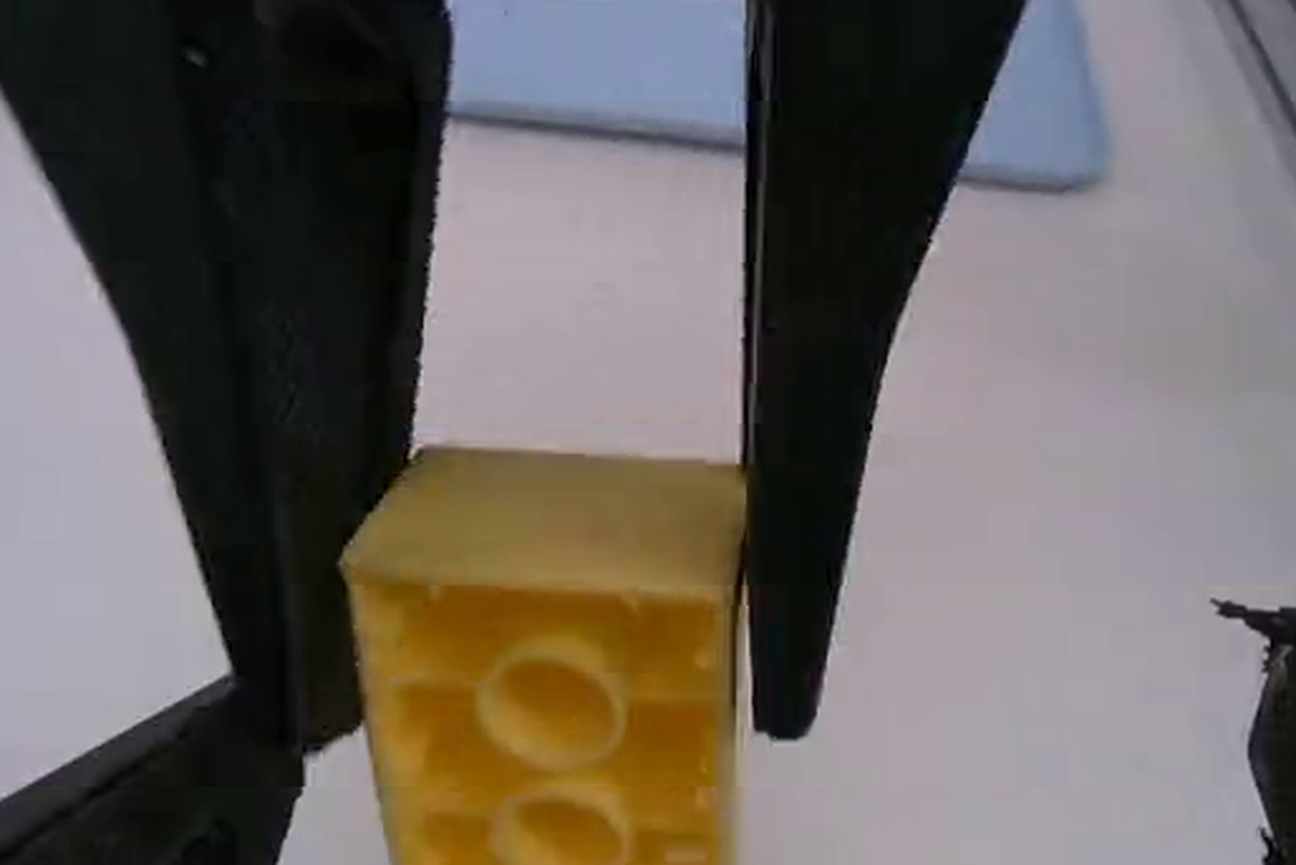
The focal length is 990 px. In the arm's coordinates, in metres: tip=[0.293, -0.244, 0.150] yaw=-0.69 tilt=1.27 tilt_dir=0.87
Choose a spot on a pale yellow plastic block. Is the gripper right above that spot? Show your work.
Pale yellow plastic block: pixel (540, 596)
Where the gripper would land: (773, 710)
Gap right in the image ≈ -0.019 m
Gap up in the image ≈ -0.002 m
Image right, in the arm's axes = (cos(yaw), sin(yaw)) = (cos(-0.69), sin(-0.69)) = (0.771, -0.637)
Image up, in the arm's axes = (-sin(yaw), cos(yaw)) = (0.637, 0.771)
Move = gap right × image right + gap up × image up = -0.019 × (0.771, -0.637) + (-0.002) × (0.637, 0.771) = (-0.016, 0.011) m
New position = tip + move = (0.293, -0.244) + (-0.016, 0.011) = (0.277, -0.233) m
Distance to move = √((-0.016)² + 0.011²) = 0.019 m
Lined up (within 0.02 m)? 0.019 < 0.02, so yes
